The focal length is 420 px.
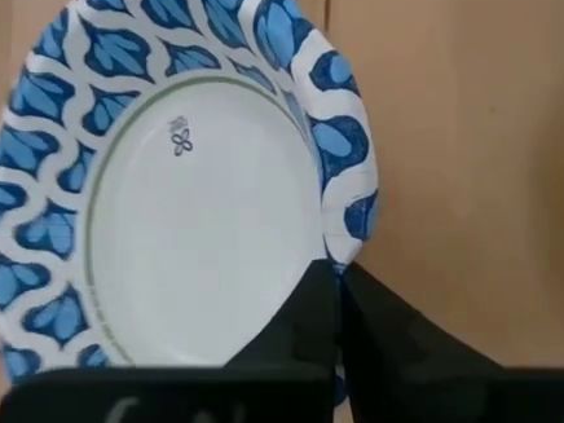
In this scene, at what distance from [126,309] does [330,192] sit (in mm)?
132

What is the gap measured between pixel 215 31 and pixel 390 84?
0.071m

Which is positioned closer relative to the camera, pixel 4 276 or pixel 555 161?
pixel 555 161

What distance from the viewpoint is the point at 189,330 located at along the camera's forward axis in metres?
0.178

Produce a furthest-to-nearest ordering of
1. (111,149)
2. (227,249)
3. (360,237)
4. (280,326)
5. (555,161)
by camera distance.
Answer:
(111,149) → (227,249) → (555,161) → (360,237) → (280,326)

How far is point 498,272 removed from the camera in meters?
0.147

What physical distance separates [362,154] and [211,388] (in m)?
0.079

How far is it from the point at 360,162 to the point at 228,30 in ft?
0.249

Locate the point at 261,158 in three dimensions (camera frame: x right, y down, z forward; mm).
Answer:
(-8, -21, 164)

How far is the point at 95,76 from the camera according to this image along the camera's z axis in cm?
17.9

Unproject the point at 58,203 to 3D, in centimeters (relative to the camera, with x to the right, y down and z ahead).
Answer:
(-10.4, -0.4, 19.8)

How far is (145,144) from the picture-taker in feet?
0.632

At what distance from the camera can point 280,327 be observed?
0.068m

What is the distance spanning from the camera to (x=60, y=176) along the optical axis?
196 millimetres

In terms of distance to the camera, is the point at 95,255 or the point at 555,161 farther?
the point at 95,255

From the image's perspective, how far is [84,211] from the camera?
20.0 cm

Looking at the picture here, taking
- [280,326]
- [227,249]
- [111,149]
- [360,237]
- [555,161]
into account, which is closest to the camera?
[280,326]

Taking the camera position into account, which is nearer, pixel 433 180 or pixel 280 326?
pixel 280 326

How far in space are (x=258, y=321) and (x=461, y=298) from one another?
0.077 metres

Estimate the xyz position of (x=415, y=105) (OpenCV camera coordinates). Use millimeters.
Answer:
(53, -42, 163)

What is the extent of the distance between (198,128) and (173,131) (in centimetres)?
1.3

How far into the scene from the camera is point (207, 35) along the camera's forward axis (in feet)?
0.504

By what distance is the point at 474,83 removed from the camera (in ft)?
0.513
